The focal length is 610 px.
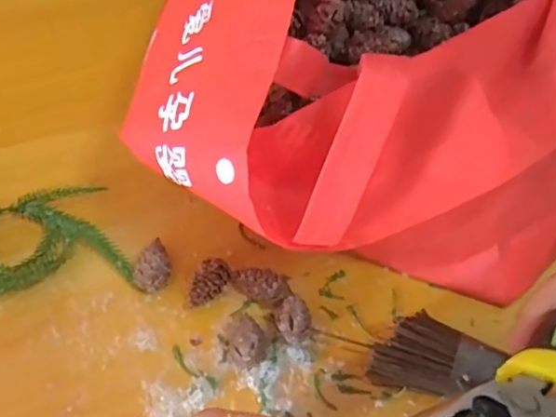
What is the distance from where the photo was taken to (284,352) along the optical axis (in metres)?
0.381

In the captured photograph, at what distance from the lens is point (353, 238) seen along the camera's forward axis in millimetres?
325

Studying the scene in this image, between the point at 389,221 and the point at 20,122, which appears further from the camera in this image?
the point at 20,122

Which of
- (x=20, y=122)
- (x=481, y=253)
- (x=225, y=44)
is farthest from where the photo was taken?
(x=20, y=122)

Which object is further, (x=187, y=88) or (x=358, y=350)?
(x=358, y=350)

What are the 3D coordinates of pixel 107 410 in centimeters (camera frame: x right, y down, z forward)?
(-10.0, 11.8, 35.4)

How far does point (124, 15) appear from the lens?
55.8 centimetres

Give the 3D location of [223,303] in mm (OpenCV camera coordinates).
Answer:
(-36, 63, 399)

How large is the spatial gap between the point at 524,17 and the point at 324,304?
214 mm

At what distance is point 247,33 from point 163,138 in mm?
69

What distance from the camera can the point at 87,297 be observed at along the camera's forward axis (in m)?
0.393

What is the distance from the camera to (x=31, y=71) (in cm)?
54.0

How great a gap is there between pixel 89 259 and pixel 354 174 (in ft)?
0.668

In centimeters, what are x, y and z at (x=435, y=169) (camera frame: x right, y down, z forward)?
(8.3, -2.0, 32.1)

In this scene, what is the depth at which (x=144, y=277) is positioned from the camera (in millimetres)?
382

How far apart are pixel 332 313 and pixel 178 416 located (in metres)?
0.118

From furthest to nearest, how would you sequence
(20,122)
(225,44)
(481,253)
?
(20,122) > (481,253) > (225,44)

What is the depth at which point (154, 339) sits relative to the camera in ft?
1.248

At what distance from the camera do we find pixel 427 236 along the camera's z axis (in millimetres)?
391

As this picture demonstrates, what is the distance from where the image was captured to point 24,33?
54.8 centimetres

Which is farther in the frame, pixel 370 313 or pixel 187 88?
pixel 370 313

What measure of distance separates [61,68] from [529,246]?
0.415 meters

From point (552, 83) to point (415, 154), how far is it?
0.333ft
